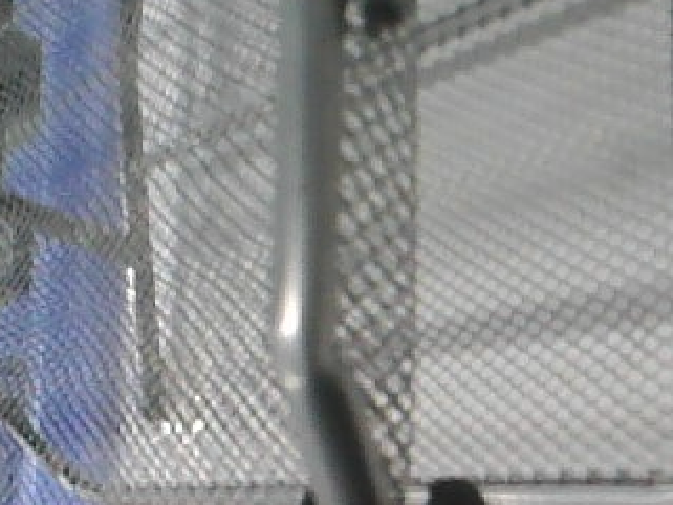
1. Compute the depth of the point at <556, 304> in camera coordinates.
about 0.228 m
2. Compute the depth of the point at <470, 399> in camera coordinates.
about 0.246 m
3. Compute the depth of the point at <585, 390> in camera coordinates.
about 0.222 m
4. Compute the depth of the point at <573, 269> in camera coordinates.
about 0.225 m
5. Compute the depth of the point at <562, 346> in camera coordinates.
about 0.227 m
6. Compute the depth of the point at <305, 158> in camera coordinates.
about 0.082 m
